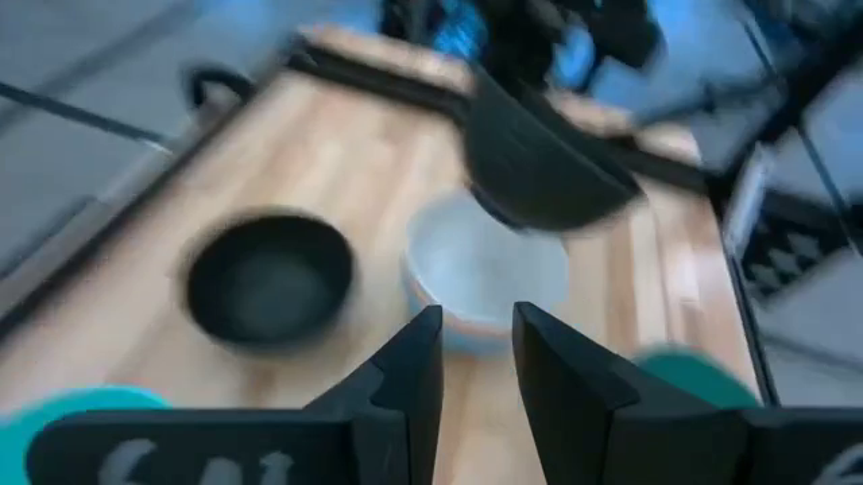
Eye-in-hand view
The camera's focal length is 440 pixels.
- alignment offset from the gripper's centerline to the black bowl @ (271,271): 0.178 meters to the left; 0.119 meters down.
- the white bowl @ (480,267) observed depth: 0.439 meters.
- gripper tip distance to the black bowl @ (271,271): 0.377 meters.
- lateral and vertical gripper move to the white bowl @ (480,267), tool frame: 0.034 meters to the right; 0.114 meters down.
